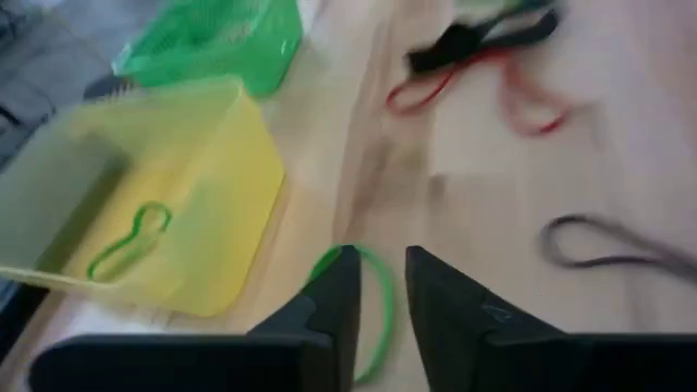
Q1. How much is the distance from the yellow basket at pixel x=129, y=241 to the point at x=437, y=260?
A. 17.7 inches B. 9.5 inches C. 5.1 inches D. 2.7 inches
A1. B

Q2. What distance separates the point at x=532, y=322 from the camera?
A. 1.6 inches B. 2.4 inches
A2. B

Q3. Need to know the nearer one: the point at x=437, y=260 or the point at x=540, y=310.
A. the point at x=437, y=260 B. the point at x=540, y=310
A3. A

Q4. i need the depth for the yellow basket at pixel x=129, y=241
A. 39.5 inches B. 79.2 inches C. 9.9 inches D. 19.8 inches
A4. C

Q5. distance from camera to the point at x=366, y=51?
A. 5.4 inches B. 11.6 inches C. 3.6 inches D. 7.9 inches
A5. B

Q6. Estimate the distance from the camera to the point at x=257, y=250.
A. 8.4 inches B. 13.1 inches C. 5.3 inches
A6. A

Q7. Is distance camera to the point at x=504, y=284 smaller than 3.8 inches?
A. Yes B. No
A7. B

Q8. Can you estimate how far the point at x=540, y=310 is from the point at x=366, y=51?
A. 4.7 inches B. 9.3 inches C. 18.7 inches D. 37.3 inches
A8. B

